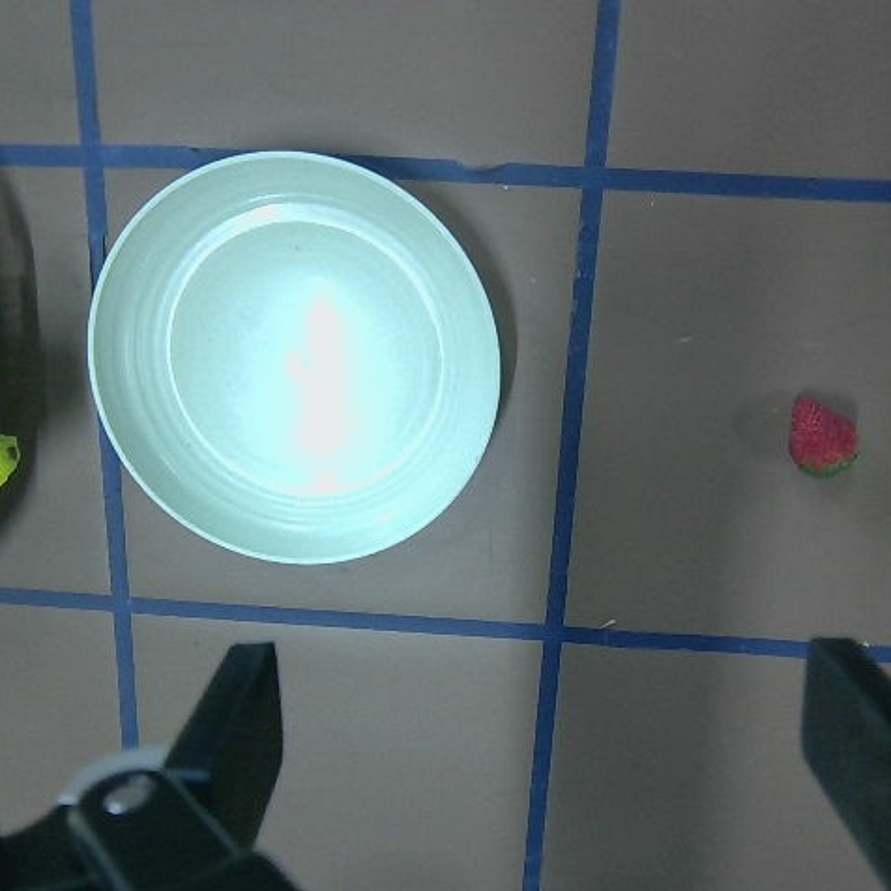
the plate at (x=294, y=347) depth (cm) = 43.0
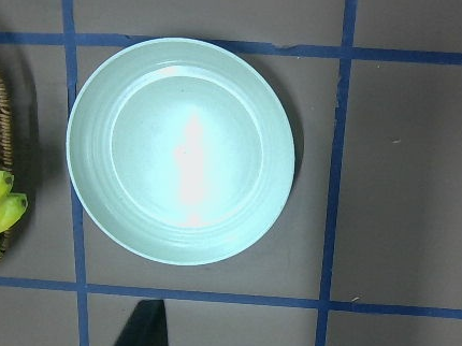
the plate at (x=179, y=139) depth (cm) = 44.4
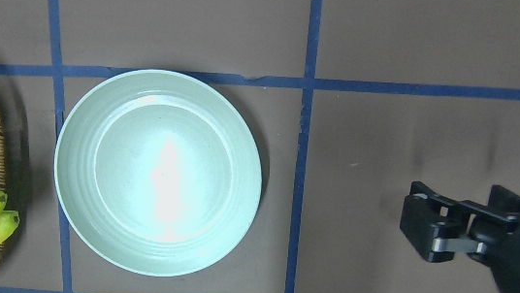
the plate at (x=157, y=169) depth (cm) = 44.4
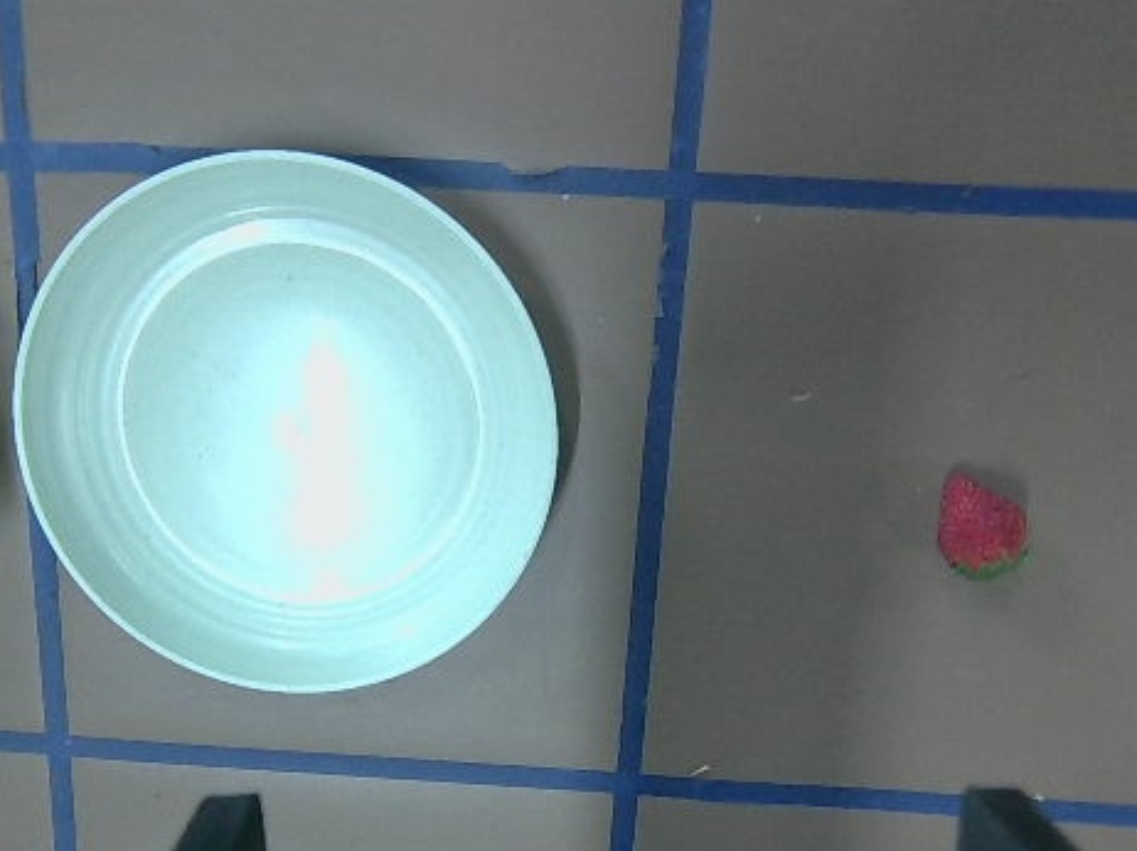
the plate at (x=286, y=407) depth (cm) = 42.9
